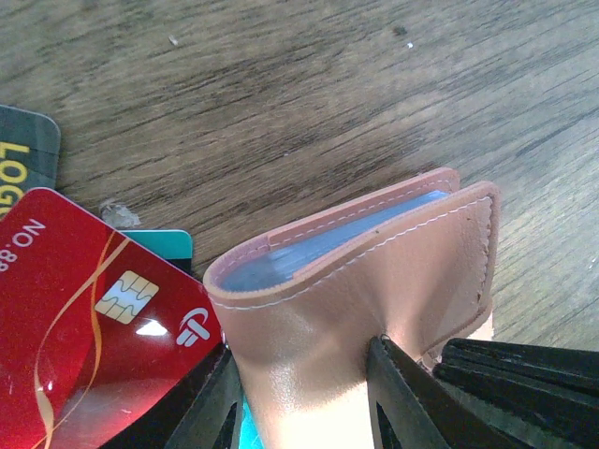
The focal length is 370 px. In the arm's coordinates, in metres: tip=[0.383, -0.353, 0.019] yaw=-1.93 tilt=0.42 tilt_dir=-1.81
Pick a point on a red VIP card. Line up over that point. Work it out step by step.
Red VIP card: pixel (105, 325)
Going straight down, the gripper lands at: (305, 361)
Offset right in the picture ≈ -0.044 m
Offset up in the picture ≈ 0.020 m
Picture right, in the arm's axes = (cos(yaw), sin(yaw)) = (cos(-1.93), sin(-1.93)) = (-0.352, -0.936)
Picture up, in the arm's axes = (-sin(yaw), cos(yaw)) = (0.936, -0.352)
Move = offset right × picture right + offset up × picture up = -0.044 × (-0.352, -0.936) + 0.020 × (0.936, -0.352) = (0.034, 0.034) m
Goal = tip + move = (0.383, -0.353) + (0.034, 0.034) = (0.417, -0.319) m
Distance to move = √(0.034² + 0.034²) = 0.048 m
Lined up to begin with (within 0.02 m)? 0.048 ≥ 0.02, so no
